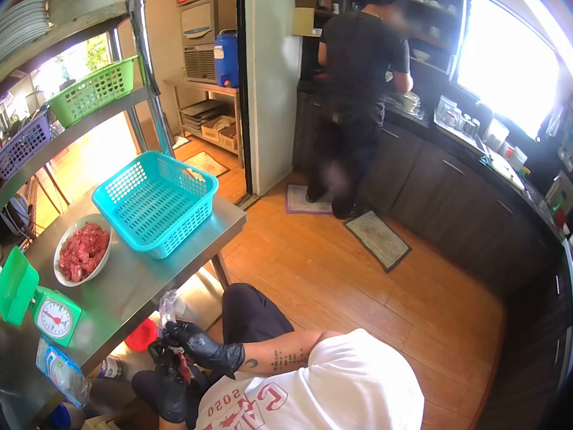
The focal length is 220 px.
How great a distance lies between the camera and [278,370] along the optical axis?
34.2 centimetres

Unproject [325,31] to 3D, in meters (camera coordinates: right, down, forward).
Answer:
(0.220, -0.921, 0.810)

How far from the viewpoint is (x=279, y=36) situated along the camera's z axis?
3.124 ft

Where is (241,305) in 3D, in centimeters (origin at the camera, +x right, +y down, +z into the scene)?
(-13.6, 27.7, 62.5)

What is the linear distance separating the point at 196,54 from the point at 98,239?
64.03 inches

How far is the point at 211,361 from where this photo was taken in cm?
30.3

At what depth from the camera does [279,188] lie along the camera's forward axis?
1.876m

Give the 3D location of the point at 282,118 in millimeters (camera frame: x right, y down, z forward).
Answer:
(-17, -653, 1387)

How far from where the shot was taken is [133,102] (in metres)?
0.418

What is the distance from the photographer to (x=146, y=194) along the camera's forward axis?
581mm

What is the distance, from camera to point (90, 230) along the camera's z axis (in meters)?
0.404

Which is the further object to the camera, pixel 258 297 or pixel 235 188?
pixel 235 188

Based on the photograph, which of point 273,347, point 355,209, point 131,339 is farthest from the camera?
point 355,209

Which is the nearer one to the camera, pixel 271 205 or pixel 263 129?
pixel 263 129

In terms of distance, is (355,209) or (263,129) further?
(355,209)

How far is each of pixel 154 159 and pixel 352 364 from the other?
0.723m

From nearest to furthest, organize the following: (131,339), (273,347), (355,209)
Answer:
(273,347)
(131,339)
(355,209)

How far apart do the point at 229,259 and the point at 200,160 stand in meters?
1.200

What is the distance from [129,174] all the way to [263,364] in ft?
2.128

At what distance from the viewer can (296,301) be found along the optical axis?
118.1 centimetres

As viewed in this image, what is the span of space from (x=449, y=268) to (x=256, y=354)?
171.5 cm

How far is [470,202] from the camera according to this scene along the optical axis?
1.145 meters

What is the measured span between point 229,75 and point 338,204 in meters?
1.204
